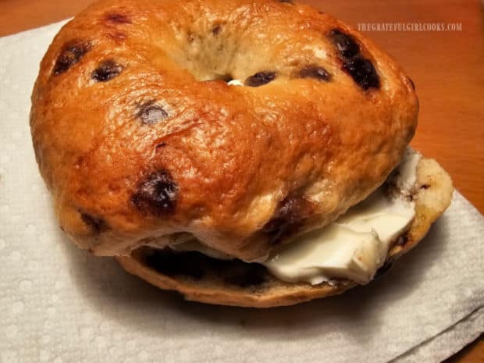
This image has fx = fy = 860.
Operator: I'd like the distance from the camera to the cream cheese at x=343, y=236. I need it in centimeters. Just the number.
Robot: 23.0
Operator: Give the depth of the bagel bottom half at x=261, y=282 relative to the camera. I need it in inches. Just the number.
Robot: 9.2
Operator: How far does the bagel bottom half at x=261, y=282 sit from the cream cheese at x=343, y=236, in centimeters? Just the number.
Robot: 2.5
